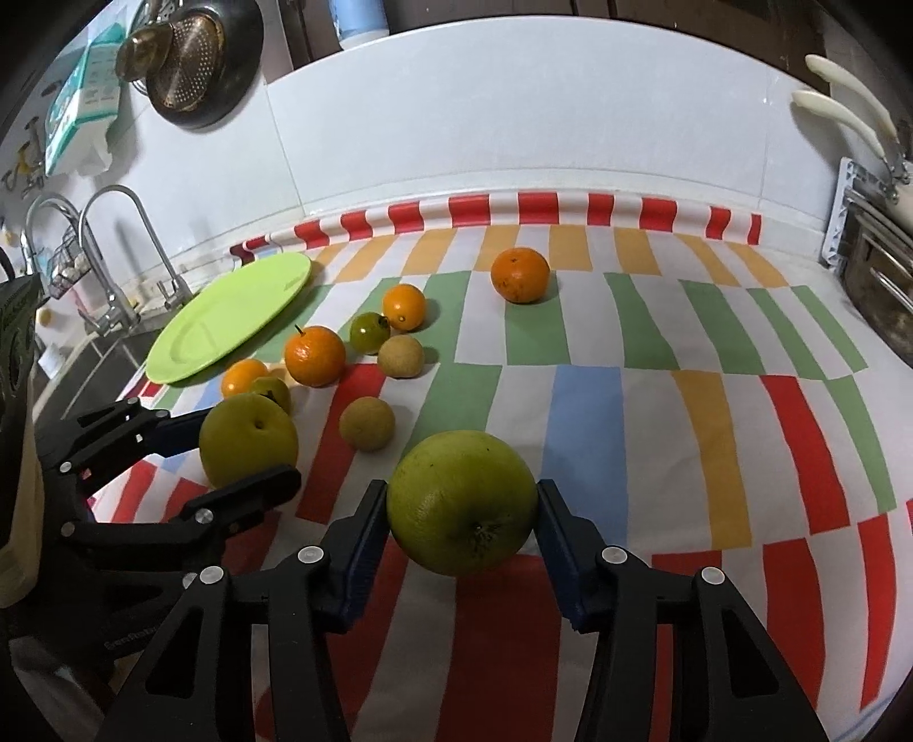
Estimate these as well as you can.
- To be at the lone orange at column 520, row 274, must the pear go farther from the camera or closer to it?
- farther
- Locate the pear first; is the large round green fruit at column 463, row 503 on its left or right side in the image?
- right
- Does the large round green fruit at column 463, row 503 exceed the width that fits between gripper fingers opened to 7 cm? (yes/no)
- no
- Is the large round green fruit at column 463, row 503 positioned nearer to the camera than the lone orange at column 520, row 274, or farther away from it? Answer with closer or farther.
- closer
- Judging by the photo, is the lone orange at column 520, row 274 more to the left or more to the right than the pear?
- right
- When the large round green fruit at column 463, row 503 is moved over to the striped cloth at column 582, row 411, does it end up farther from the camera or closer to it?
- farther
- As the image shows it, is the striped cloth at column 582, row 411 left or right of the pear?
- right
